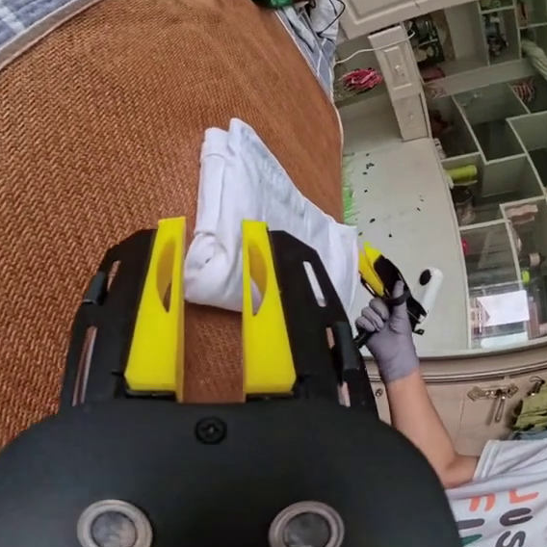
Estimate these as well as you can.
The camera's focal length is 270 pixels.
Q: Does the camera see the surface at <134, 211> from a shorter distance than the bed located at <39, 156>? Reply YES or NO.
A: NO
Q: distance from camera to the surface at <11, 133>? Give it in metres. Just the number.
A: 0.121
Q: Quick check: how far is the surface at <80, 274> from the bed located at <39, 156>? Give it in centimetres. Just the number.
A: 10.6
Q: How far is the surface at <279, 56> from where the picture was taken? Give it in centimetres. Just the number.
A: 61.7
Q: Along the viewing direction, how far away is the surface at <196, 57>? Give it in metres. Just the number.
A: 0.320
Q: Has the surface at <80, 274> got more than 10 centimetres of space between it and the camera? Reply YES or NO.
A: YES
